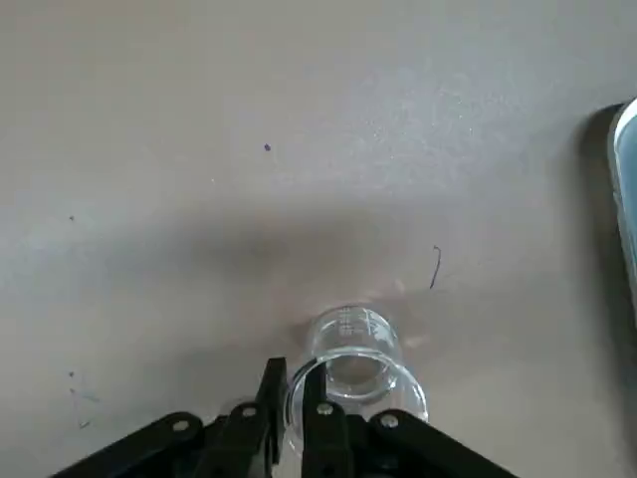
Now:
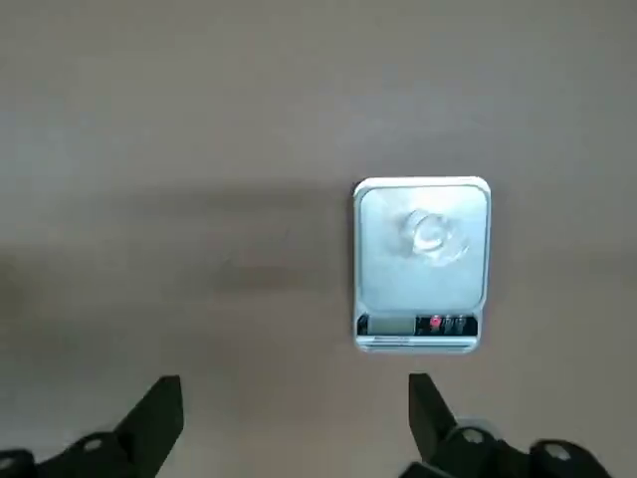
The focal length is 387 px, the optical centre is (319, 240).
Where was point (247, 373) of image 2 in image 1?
out of view
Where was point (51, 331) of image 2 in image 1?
out of view
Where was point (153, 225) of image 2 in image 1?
[118, 341]
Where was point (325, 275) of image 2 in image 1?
[549, 365]
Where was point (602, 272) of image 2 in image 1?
out of view
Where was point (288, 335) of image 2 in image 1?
out of view
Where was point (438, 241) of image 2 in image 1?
out of view
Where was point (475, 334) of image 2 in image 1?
out of view
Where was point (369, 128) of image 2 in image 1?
out of view
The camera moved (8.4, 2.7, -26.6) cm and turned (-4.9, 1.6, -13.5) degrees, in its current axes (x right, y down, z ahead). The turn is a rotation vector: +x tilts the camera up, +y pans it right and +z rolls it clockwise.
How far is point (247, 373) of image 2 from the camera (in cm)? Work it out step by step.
Match in image 1: out of view, so can't triangulate
Depth by eye ≈ 49.1 cm
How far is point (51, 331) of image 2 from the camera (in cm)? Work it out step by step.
Match in image 1: out of view, so can't triangulate
Depth by eye ≈ 49.5 cm
